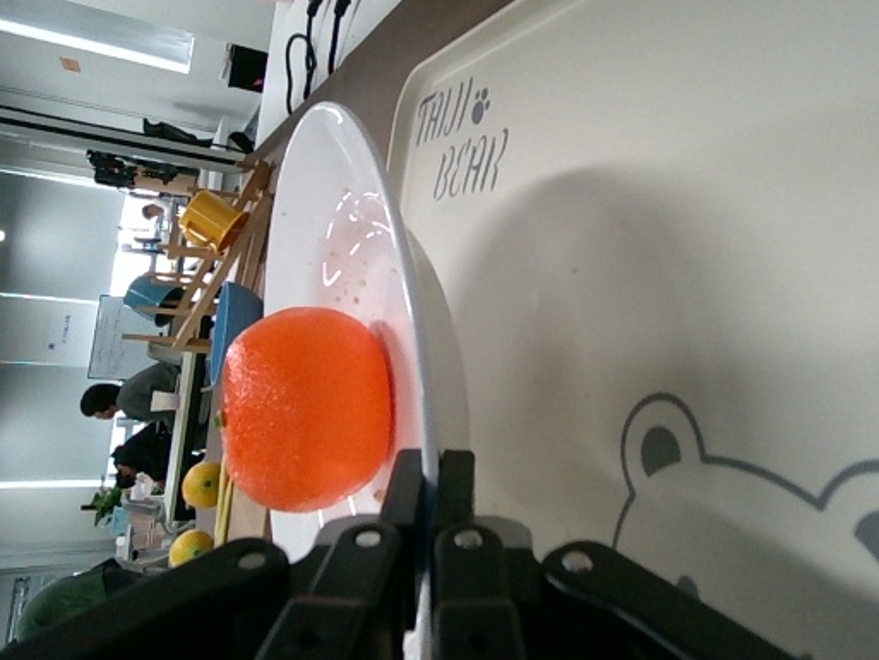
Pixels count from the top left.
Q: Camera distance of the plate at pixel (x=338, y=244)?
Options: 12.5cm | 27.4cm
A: 27.4cm
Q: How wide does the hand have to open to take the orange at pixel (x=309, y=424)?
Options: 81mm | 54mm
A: 54mm
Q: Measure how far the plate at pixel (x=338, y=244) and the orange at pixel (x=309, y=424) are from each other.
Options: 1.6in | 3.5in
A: 3.5in
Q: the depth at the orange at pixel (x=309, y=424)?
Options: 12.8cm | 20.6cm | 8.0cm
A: 20.6cm
